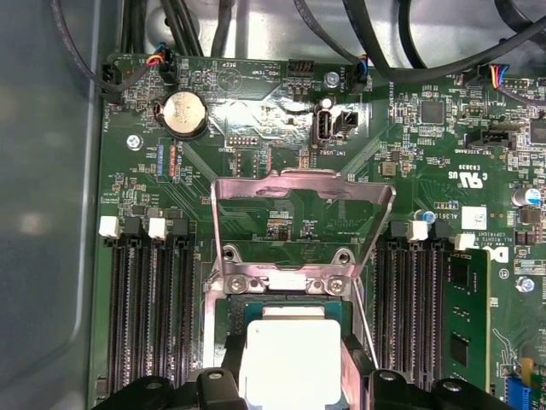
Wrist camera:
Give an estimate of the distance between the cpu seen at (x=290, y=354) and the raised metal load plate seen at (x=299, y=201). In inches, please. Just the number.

2.7

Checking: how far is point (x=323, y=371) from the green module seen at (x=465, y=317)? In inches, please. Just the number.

2.6

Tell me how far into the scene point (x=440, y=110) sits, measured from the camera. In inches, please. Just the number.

6.7

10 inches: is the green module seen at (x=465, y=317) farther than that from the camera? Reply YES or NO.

NO.

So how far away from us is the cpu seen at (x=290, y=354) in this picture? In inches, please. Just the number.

5.8

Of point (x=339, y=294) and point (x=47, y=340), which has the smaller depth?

point (x=47, y=340)

